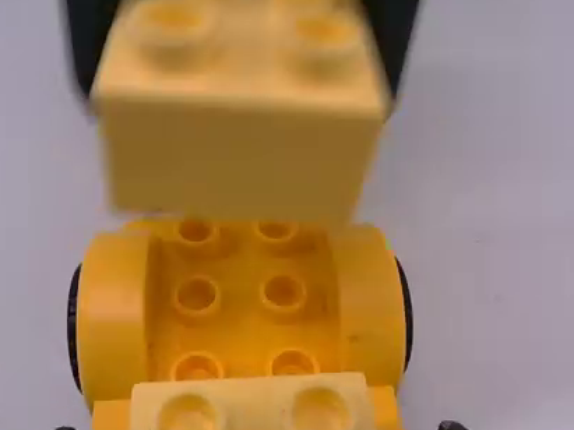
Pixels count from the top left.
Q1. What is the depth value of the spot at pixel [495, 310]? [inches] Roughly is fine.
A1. The camera is 5 inches from the spot at pixel [495, 310].

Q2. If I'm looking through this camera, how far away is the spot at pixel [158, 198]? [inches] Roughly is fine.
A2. Looks like 3 inches.

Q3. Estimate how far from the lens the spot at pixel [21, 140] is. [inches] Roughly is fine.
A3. Somewhere near 6 inches.

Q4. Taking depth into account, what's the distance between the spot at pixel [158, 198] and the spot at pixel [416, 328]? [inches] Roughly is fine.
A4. 3 inches or so.

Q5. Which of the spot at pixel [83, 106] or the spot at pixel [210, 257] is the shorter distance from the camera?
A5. The spot at pixel [210, 257], by the look of it.

